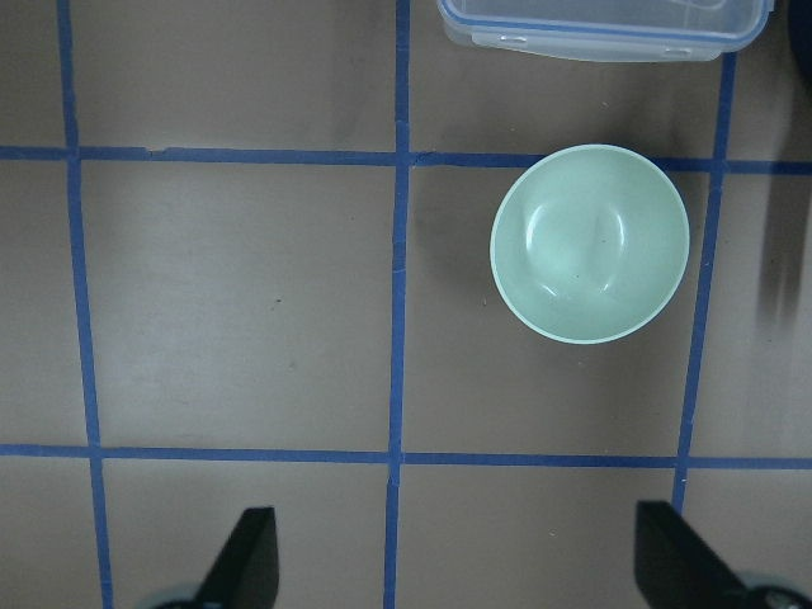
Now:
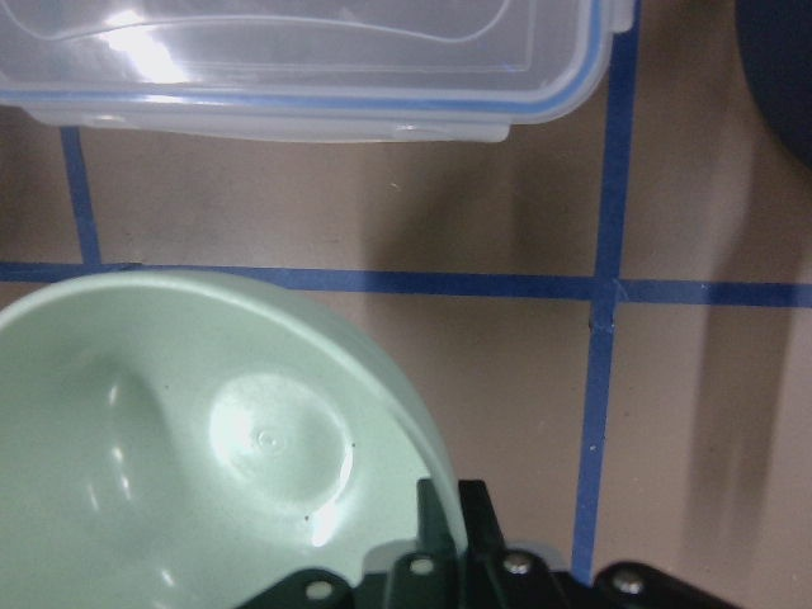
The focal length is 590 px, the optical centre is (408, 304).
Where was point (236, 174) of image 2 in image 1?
[509, 95]
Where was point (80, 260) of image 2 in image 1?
[394, 150]
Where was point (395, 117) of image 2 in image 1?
[670, 44]
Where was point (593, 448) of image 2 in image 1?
[707, 264]
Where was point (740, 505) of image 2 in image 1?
[787, 296]
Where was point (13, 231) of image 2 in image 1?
[348, 129]
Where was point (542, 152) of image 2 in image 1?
[687, 87]
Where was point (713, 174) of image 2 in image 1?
[774, 101]
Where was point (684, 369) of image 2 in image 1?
[758, 213]
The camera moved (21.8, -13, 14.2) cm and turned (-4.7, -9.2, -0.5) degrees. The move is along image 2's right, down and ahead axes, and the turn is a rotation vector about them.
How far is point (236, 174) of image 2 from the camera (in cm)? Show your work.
Match in image 1: (509, 95)
Lens distortion: small
Without the rotation = (509, 95) rotated by (4.7, 9.2, 0.5) degrees = (618, 30)
Parallax in x = 618 - 236 = 382 px
Pixels from centre = 618 - 408 = 210 px
Depth = (focal length · move right - pixels from centre · move ahead) / parallax = (590 · 21.8 - 210 · 14.2) / 382 = (12862 - 2982) / 382 = 9880 / 382 = 25.9 cm
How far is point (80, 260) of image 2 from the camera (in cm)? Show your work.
Match in image 1: (394, 150)
Lens distortion: small
Without the rotation = (394, 150) rotated by (4.7, 9.2, 0.5) degrees = (492, 96)
Parallax in x = 492 - 80 = 412 px
Pixels from centre = 492 - 408 = 84 px
Depth = (focal length · move right - pixels from centre · move ahead) / parallax = (590 · 21.8 - 84 · 14.2) / 412 = (12862 - 1192.8) / 412 = 11669.2 / 412 = 28.3 cm
